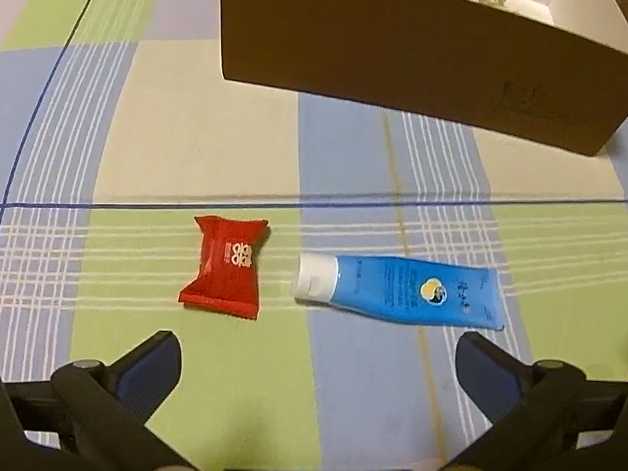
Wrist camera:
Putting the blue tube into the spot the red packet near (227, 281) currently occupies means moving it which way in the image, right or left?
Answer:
left
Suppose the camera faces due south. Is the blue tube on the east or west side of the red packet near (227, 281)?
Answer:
west
